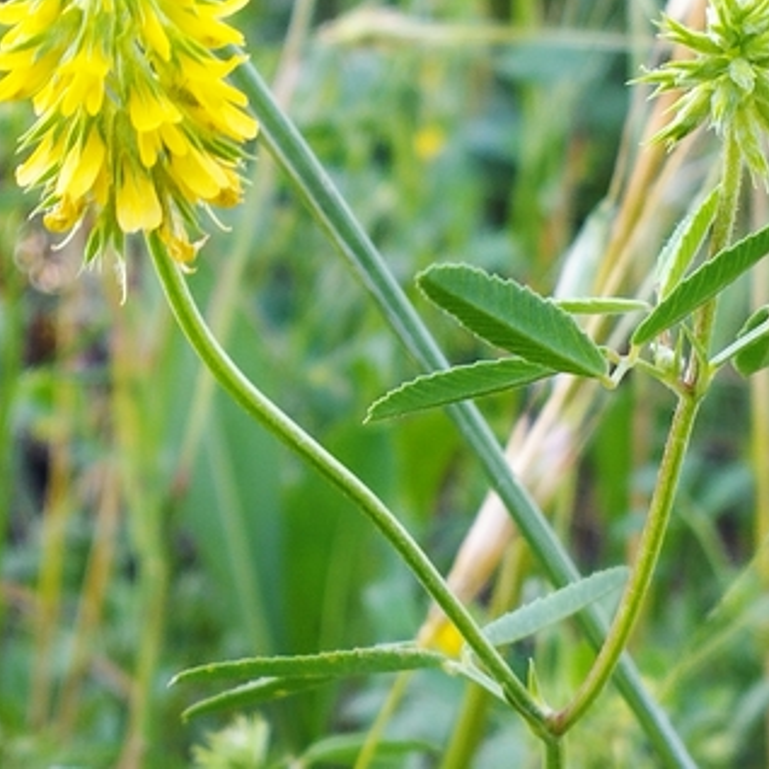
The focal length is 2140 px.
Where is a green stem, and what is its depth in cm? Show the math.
Pixel: (668, 463)
Edge pixels: (567, 729), (736, 143)
Span in pixels = √((736 - 567)² + (729 - 143)²) = 610 px
True span ≈ 4.5 cm
Depth = focal length × true span / span in pixels = 2140 × 4.5 / 610 = 15.8 cm
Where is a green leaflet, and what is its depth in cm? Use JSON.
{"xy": [721, 272], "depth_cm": 15.3}
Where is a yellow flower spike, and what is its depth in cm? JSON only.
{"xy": [122, 83], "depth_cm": 15.4}
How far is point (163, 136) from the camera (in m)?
0.156
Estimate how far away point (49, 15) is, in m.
0.156
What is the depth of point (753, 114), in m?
0.155
